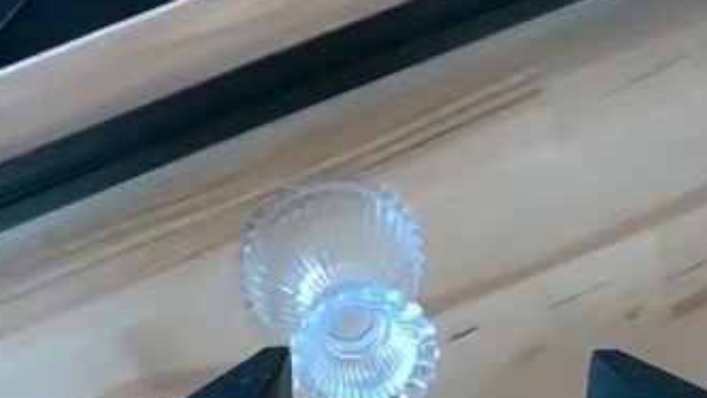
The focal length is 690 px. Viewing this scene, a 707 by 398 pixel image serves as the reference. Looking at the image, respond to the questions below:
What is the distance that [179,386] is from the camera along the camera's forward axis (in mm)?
262

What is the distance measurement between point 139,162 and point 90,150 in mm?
15

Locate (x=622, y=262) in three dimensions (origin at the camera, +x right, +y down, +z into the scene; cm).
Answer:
(11.0, 2.6, 27.6)

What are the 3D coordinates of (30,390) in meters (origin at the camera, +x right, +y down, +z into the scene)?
(-0.120, 0.072, 0.255)

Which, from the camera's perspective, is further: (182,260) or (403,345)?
(182,260)

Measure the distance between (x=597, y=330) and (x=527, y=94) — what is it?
0.103m

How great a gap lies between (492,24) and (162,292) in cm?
15.0

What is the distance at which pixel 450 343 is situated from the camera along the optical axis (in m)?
0.274

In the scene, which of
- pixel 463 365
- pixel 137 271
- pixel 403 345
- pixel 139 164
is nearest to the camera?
pixel 403 345

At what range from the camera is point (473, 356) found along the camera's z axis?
27.6 centimetres

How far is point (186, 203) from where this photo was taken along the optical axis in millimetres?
250

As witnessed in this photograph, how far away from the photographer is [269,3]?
0.238m

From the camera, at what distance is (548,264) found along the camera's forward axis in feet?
0.892

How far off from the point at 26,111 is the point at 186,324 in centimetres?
9.1

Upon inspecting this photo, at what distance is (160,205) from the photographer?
24.9 cm

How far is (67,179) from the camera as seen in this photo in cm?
22.5

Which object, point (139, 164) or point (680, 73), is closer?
point (139, 164)

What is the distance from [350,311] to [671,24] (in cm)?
17.4

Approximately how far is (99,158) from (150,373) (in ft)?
0.286

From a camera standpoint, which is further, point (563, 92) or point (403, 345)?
point (563, 92)

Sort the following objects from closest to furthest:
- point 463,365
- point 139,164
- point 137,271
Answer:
point 139,164
point 137,271
point 463,365

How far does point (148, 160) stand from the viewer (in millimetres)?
227

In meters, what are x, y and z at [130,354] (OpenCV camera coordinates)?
(-0.083, 0.059, 0.258)
